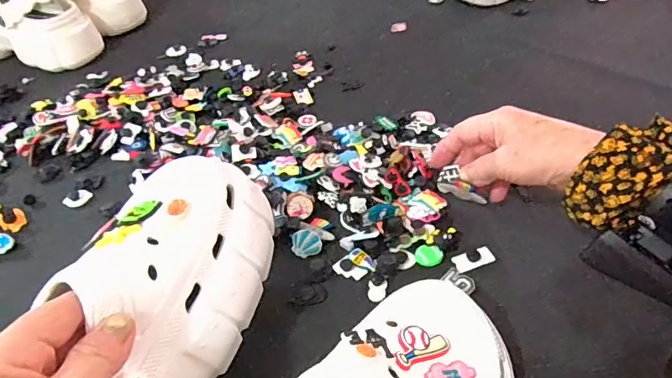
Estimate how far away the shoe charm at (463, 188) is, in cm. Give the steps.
Edge pixels: (450, 165), (482, 204)
True size ≈ 4.6 cm
Size in the image = √((482 − 450)² + (204 − 165)²) = 50 px
Focal length ≈ 470 px
Depth = focal length × true size / size in the image = 470 × 4.6 / 50 = 43.2 cm
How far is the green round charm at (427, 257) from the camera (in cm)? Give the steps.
Edge pixels: (414, 254), (444, 254)
True size ≈ 2.6 cm
Size in the image = 444 − 414 = 30 px
Depth = focal length × true size / size in the image = 470 × 2.6 / 30 = 40.7 cm
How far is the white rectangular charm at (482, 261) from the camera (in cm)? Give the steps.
Edge pixels: (455, 266), (492, 253)
True size ≈ 3.4 cm
Size in the image = √((492 − 455)² + (266 − 253)²) = 39 px
Depth = focal length × true size / size in the image = 470 × 3.4 / 39 = 41.0 cm
